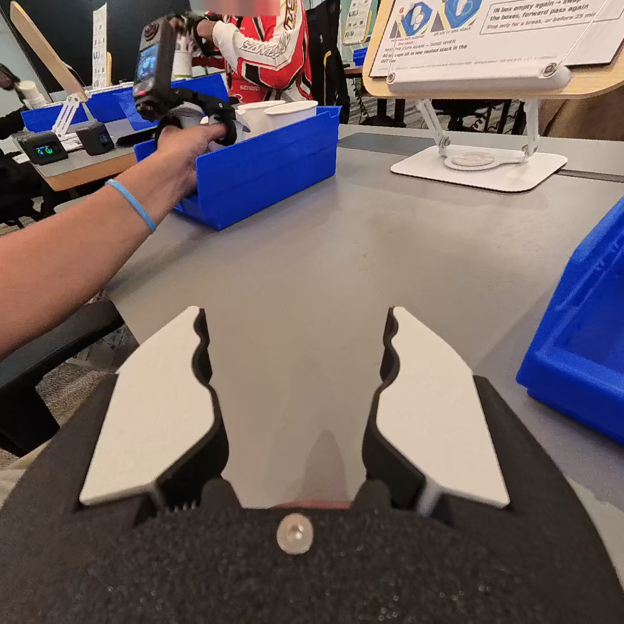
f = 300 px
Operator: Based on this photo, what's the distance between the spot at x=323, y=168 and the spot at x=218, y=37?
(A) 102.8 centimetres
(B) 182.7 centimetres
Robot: (A)
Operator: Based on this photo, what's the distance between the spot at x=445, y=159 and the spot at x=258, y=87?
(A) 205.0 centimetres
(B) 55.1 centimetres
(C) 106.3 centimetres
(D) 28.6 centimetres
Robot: (C)
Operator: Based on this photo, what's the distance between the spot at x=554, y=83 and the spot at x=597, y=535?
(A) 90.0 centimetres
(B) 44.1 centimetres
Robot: (B)
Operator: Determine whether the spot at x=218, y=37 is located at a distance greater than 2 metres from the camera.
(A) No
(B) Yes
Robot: (A)
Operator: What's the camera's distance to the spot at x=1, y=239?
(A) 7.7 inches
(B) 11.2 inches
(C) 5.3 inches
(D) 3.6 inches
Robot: (B)
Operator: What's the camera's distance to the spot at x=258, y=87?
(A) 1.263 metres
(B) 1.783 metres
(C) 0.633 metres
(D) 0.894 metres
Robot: (A)
